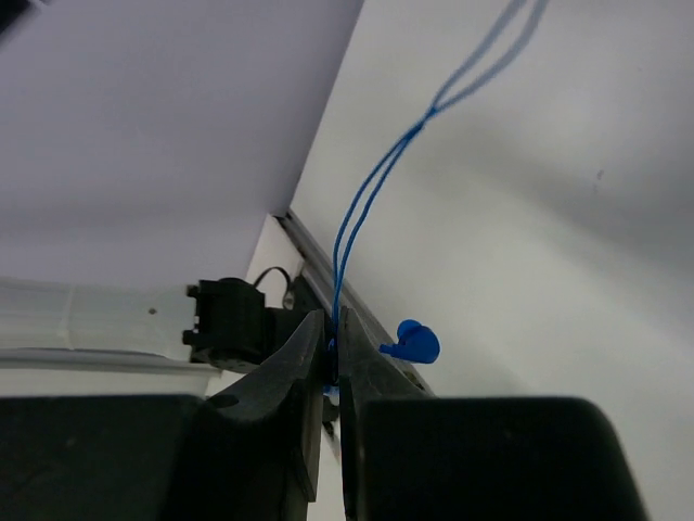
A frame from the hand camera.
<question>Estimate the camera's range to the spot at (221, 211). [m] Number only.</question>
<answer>0.684</answer>
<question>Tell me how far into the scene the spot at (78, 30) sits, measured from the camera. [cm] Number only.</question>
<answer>51.4</answer>
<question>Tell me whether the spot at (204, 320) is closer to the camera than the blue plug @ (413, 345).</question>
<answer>Nope.</answer>
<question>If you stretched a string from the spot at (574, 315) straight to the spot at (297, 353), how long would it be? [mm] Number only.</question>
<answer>199</answer>
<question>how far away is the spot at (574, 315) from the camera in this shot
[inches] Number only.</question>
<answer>9.5</answer>
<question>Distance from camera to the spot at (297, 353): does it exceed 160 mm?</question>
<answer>Nope.</answer>
